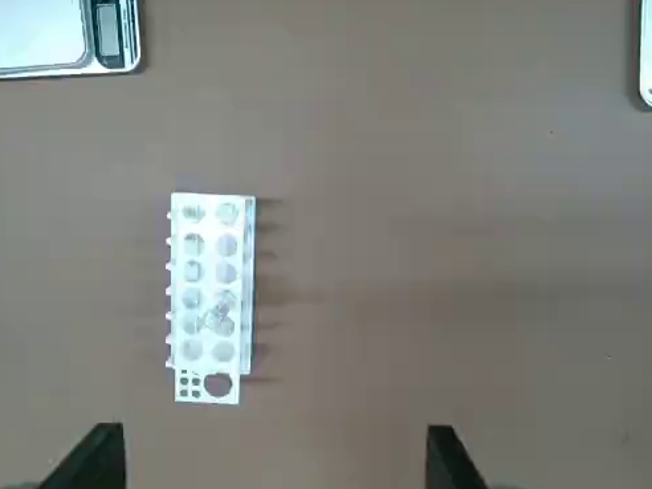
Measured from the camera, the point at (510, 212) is 24.4 in away.
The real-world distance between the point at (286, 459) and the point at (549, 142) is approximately 19.8 in.
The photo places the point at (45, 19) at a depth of 22.1 in.
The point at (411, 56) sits 23.5 in from the camera.
